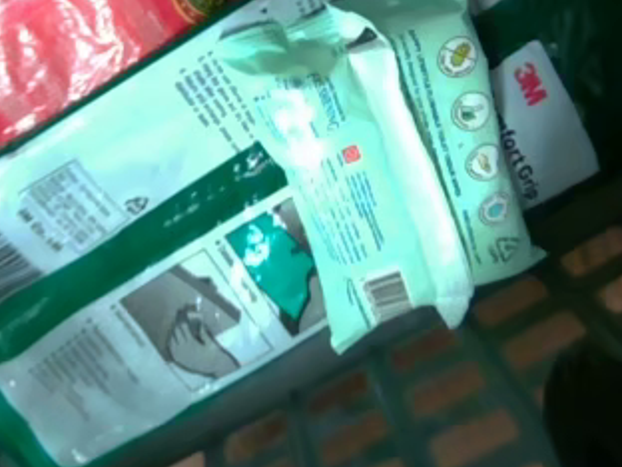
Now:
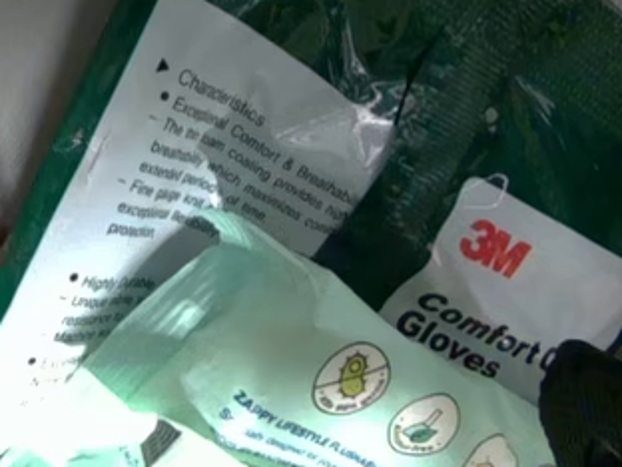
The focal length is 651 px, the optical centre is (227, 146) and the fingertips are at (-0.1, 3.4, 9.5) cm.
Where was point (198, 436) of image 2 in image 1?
[385, 41]
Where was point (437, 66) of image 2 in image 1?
out of view
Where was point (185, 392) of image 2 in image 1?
[384, 23]
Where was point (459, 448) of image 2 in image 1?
[479, 136]
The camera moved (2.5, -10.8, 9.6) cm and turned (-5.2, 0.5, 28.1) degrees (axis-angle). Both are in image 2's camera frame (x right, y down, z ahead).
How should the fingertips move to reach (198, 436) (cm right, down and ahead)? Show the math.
In image 1: (385, 41)
Lens distortion: small
With the camera's turn undone = (385, 41) rotated by (5.2, -0.5, -28.1) degrees = (299, -81)
Disparity in y = -81 − 436 = -517 px
Pixels from centre = -81 − 146 = -227 px
Depth = (focal length × move down − pixels from centre × move ahead) ÷ disparity = (651 × (-10.8) − (-227) × 9.6) ÷ (-517) = (-7030.8 − (-2179.2)) ÷ (-517) = -4851.6 ÷ (-517) = 9.4 cm
Right of the camera = (x − centre x) × depth ÷ focal length = (198 − 227) × 9.4 ÷ 651 = -0.4 cm
Down from the camera = (y − centre y) × depth ÷ focal length = (436 − 146) × 9.4 ÷ 651 = 4.2 cm
From the fingertips = (right, down, depth) − fingertips = (-0.4, 4.2, 9.4) − (-0.1, 3.4, 9.5) = (-0.3, 0.8, -0.1) cm
If I closed now, would that point be between the fingertips? yes
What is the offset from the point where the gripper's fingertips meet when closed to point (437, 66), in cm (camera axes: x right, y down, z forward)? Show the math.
In image 1: out of view, so can't triangulate
Depth ≈ 11.3 cm
Right of the camera = (x − centre x) × depth ÷ focal length = (437 − 227) × 11.3 ÷ 651 = 3.6 cm
Down from the camera = (y − centre y) × depth ÷ focal length = (66 − 146) × 11.3 ÷ 651 = -1.4 cm
From the fingertips = (right, down, depth) − fingertips = (3.6, -1.4, 11.3) − (-0.1, 3.4, 9.5) = (3.7, -4.8, 1.8) cm
If I closed now, would that point be between the fingertips? no
